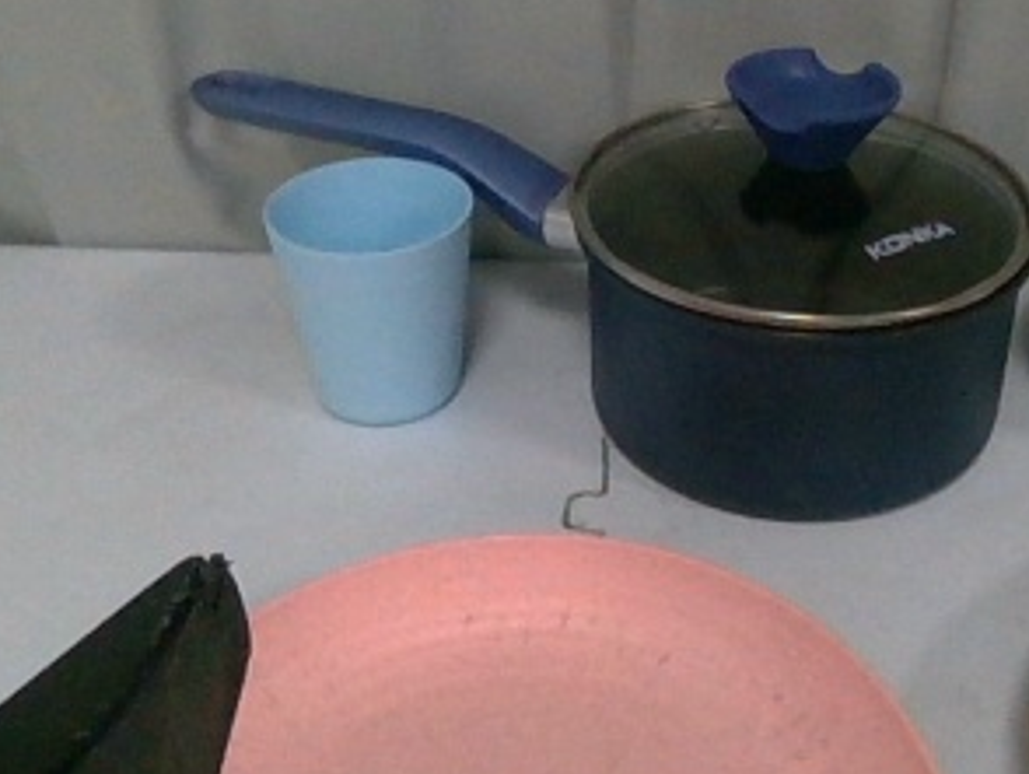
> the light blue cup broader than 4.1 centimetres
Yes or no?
Yes
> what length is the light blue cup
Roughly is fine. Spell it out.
Ten centimetres
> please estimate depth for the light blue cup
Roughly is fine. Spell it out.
Fifty centimetres
